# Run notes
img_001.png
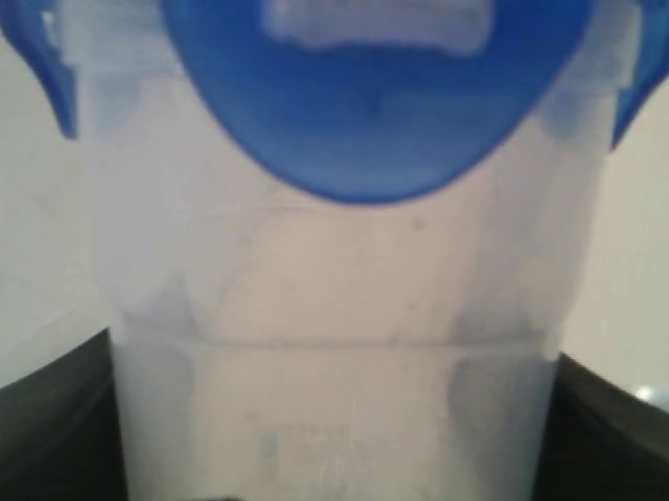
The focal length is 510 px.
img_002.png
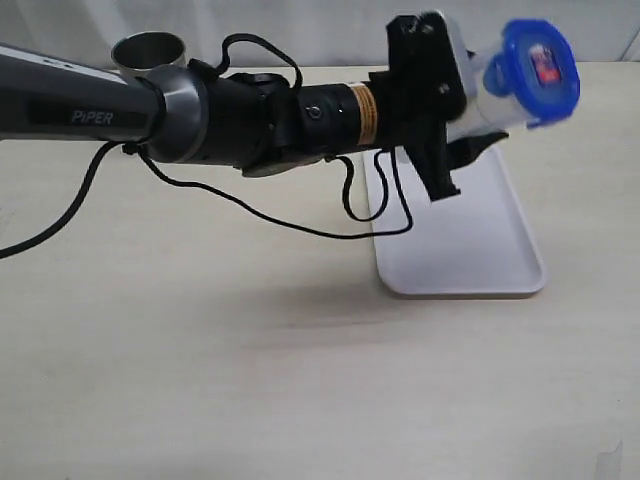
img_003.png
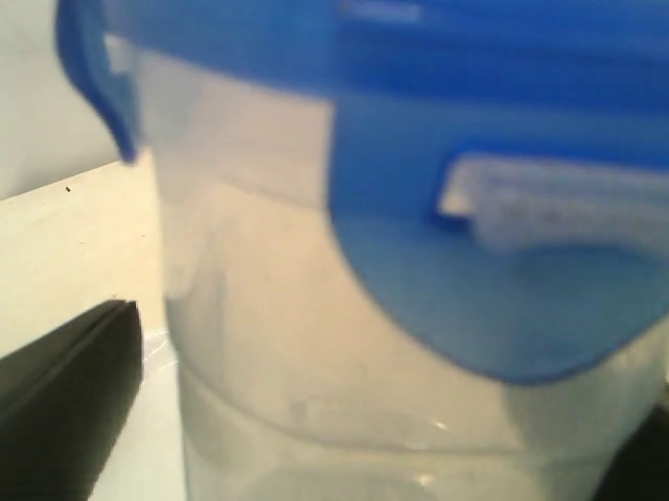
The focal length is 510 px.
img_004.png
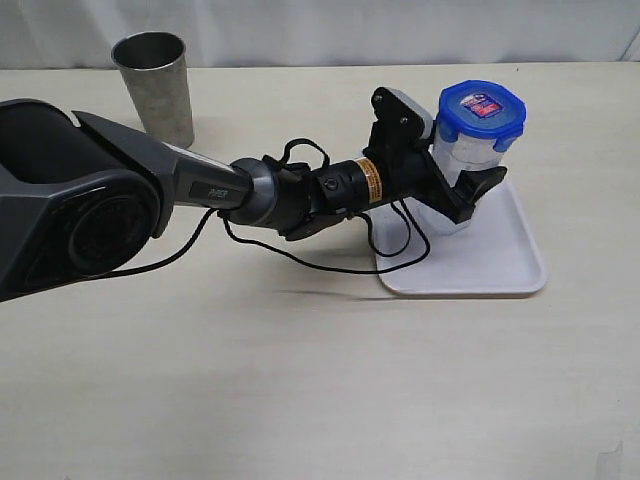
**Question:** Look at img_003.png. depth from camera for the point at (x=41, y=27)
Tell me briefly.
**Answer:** Around 400mm.

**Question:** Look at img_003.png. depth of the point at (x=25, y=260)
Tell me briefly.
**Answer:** I'd say 325mm.

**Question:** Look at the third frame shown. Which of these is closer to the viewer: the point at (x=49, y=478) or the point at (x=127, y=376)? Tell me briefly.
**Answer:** That would be the point at (x=49, y=478).

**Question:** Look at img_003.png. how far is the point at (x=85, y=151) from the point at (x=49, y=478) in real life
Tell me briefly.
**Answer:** 434mm

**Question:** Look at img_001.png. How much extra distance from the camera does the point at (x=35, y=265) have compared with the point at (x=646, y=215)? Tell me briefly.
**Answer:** It's 113mm farther away.

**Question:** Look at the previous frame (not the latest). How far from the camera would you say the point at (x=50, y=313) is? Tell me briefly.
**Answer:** Approximately 278mm.

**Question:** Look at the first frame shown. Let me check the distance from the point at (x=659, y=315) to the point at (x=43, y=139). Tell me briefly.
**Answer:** About 523mm, straight-line.

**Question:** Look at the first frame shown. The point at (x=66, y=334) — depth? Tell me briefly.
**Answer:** 465mm or so.

